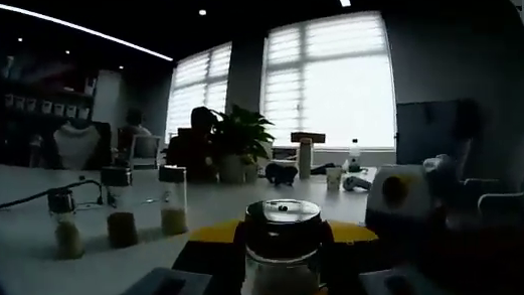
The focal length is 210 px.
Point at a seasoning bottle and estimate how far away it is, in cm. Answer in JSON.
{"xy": [172, 177], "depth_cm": 31.5}
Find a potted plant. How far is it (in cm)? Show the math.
Position in the image: (239, 137)
Edges: (213, 143), (263, 143)
Apparent size = 263 - 213 = 50 px
Physical size: about 23.6 cm
Depth = focal length * physical size / apparent size = 210 * 23.6 / 50 = 99.1 cm
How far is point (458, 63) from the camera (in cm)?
170.6
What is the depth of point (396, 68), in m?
2.075
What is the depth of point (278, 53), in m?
2.869
